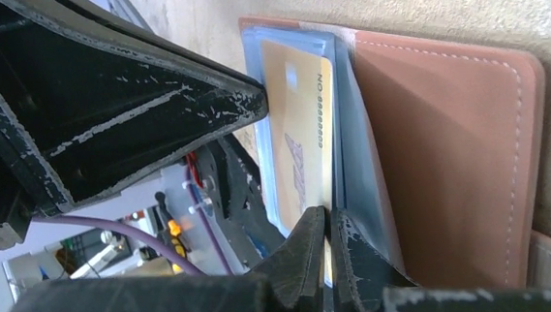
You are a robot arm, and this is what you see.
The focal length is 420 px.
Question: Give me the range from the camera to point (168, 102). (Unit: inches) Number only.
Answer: 6.3

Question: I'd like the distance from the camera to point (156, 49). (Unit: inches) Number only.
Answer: 6.0

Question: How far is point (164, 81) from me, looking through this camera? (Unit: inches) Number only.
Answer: 6.1

